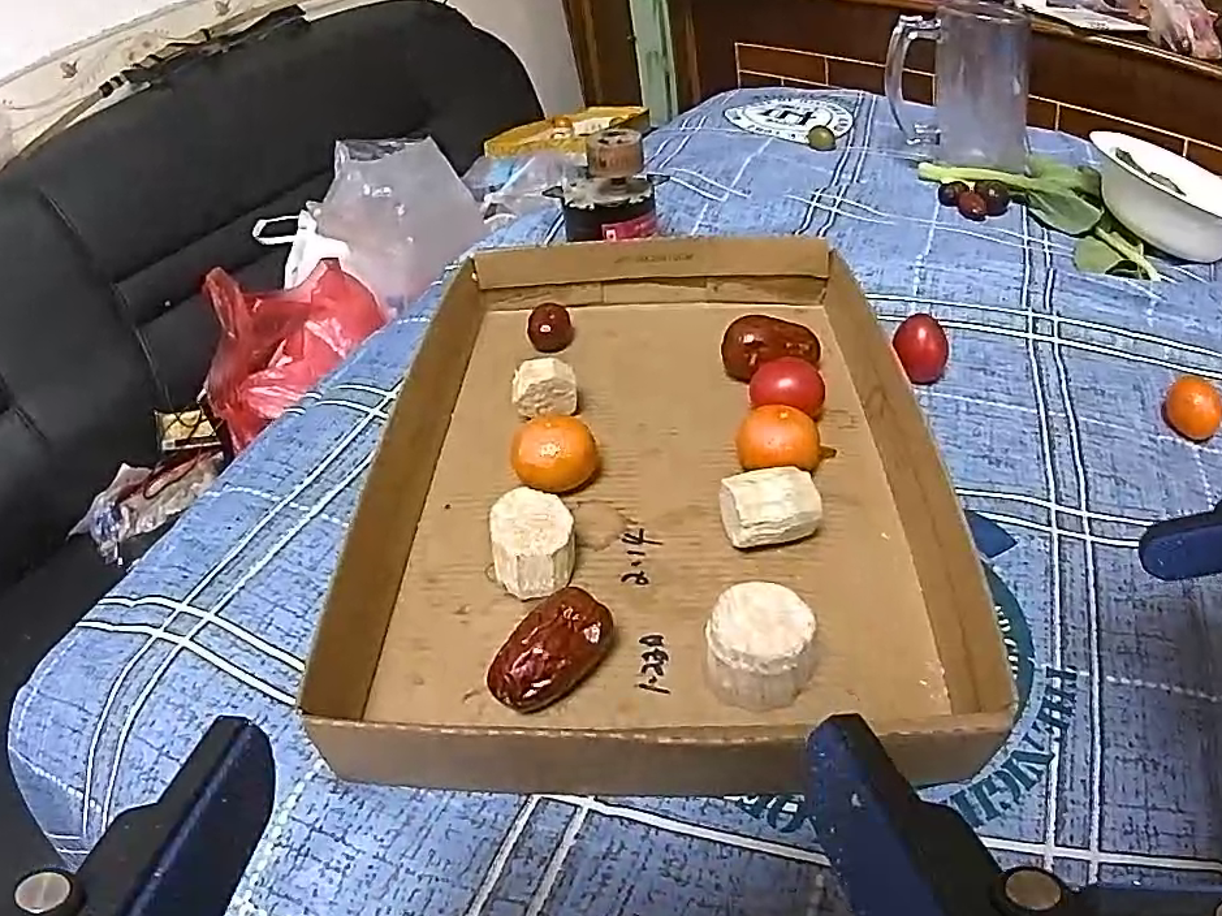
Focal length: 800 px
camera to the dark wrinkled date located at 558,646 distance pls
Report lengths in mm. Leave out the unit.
242
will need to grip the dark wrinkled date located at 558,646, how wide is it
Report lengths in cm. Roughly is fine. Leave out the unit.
3
